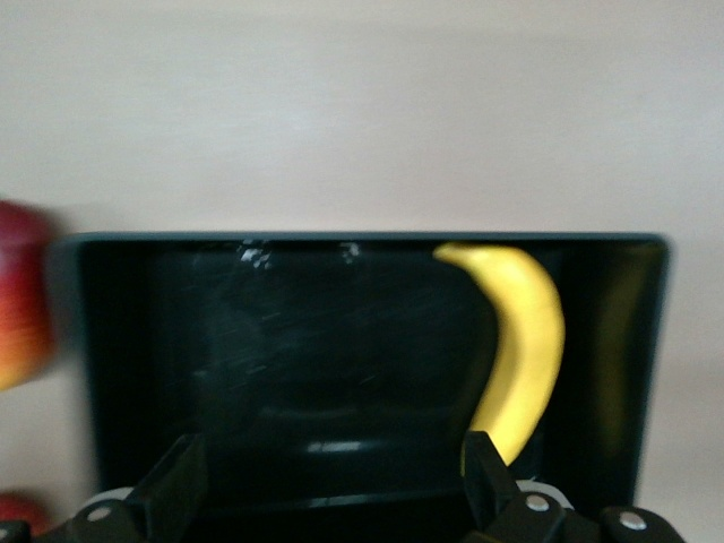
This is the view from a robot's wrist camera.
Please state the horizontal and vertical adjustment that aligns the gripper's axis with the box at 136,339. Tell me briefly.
The offset is 140 mm left and 10 mm up.
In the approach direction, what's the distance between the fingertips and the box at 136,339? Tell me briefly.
Around 122 mm to go.
